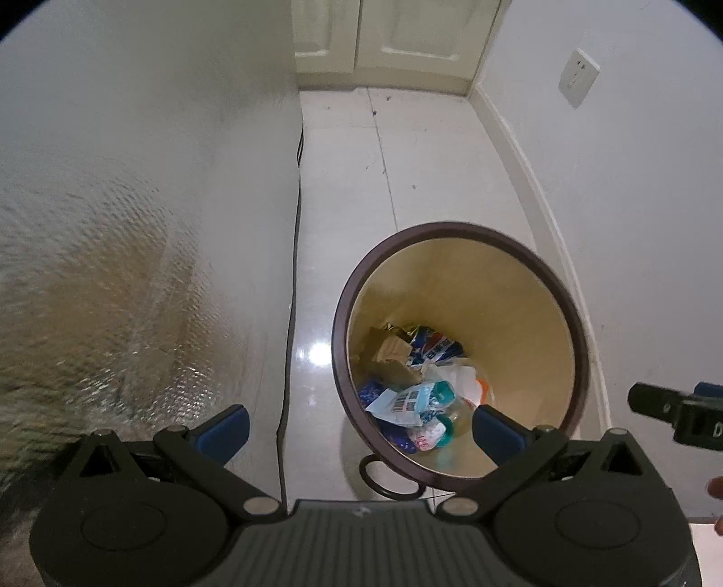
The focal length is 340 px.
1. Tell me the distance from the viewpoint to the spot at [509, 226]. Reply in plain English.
That's 66.2 centimeters.
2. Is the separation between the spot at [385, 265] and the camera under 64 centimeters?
Yep
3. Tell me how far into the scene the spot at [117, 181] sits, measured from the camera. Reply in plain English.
10.1 centimeters, roughly.
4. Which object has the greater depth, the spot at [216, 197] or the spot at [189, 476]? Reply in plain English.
It's the spot at [216, 197].
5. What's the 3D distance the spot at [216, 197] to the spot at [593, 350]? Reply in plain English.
Roughly 61.4 centimeters.
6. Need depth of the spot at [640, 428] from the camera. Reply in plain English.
I'd say 38.7 centimeters.
